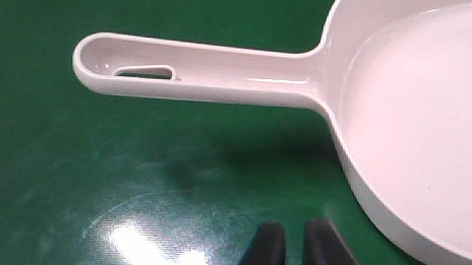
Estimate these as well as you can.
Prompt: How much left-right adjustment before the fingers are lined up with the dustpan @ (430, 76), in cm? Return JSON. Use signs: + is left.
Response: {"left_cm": -9.8}

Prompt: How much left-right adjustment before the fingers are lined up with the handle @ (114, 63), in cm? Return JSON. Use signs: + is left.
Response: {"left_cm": 8.6}

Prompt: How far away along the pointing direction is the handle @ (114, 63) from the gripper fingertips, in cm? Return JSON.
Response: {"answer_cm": 14.7}

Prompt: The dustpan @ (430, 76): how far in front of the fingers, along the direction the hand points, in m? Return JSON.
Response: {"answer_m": 0.227}

